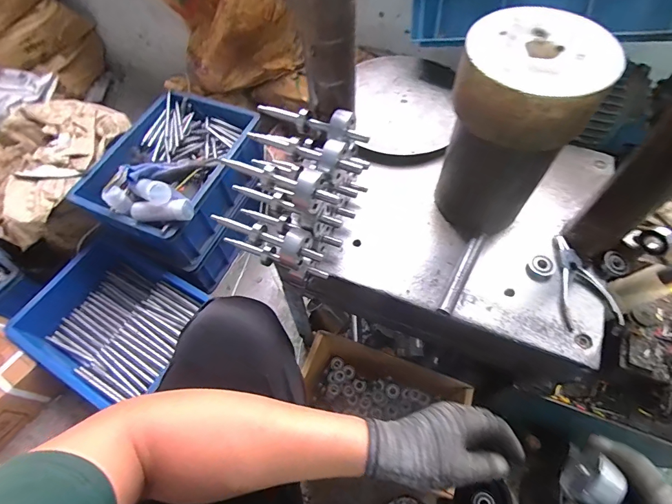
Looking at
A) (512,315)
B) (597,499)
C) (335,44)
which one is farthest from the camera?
(512,315)

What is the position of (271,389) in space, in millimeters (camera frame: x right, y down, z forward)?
(-80, 169, 457)

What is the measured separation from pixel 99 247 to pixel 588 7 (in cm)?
110.8

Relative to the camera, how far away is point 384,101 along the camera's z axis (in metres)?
0.700

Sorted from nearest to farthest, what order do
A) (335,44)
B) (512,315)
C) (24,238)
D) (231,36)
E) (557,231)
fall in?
(335,44) < (512,315) < (557,231) < (24,238) < (231,36)

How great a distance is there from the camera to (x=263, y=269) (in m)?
1.061

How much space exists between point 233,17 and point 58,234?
70.1cm

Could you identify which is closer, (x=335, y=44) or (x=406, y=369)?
(x=335, y=44)

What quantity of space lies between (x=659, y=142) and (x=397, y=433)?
40.4 cm

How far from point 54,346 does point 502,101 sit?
1037 mm

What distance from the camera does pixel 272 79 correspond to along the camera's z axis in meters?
1.037

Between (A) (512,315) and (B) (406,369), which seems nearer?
(A) (512,315)

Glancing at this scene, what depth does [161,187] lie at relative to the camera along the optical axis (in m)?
0.747

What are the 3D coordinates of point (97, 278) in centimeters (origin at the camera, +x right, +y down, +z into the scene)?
(-61.2, 6.9, 95.9)

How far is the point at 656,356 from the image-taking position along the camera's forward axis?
54.9cm

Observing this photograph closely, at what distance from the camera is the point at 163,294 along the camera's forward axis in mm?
907

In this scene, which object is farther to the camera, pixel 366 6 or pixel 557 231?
pixel 366 6

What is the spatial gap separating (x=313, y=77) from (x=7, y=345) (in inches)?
34.78

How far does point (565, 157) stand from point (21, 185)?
1136mm

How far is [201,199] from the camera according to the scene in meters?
0.848

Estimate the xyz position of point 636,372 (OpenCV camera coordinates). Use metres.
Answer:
(0.443, 0.178, 0.550)

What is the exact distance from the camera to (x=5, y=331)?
828 mm

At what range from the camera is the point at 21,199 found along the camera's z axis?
33.37 inches
